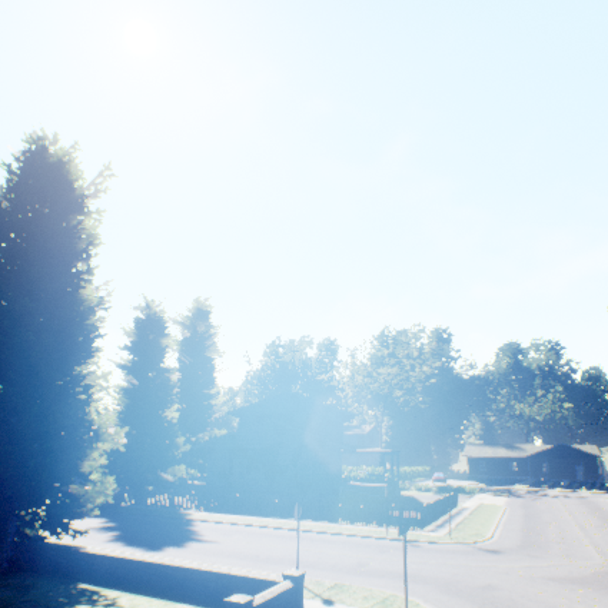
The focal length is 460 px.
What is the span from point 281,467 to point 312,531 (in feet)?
37.0

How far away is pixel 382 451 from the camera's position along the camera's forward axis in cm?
3829

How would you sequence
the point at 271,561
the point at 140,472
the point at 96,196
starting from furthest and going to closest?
1. the point at 140,472
2. the point at 96,196
3. the point at 271,561

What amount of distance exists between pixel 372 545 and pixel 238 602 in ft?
41.8

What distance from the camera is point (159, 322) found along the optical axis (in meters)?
35.7

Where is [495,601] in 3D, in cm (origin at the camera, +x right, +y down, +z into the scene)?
(535, 839, 1209)

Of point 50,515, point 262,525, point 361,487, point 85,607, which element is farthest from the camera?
point 361,487

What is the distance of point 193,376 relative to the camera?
202 feet

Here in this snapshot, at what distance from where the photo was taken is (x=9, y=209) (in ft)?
57.5

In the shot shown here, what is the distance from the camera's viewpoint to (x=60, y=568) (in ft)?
46.6

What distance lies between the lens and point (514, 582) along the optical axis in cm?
1403

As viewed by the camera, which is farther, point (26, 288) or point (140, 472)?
point (140, 472)

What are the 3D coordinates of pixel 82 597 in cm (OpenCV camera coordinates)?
(-607, 807, 1176)

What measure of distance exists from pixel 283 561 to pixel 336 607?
5806mm

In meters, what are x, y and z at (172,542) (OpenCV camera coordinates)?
(-5.86, 10.70, 19.34)

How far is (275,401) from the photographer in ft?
150

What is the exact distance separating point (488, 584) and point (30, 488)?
14.8 m

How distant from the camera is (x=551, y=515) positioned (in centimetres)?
3198

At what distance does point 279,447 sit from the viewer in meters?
34.5

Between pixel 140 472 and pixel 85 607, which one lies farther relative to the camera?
pixel 140 472

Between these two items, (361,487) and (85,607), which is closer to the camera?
(85,607)

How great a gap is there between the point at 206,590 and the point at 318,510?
16032 mm

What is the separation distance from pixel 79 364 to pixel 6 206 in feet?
21.1
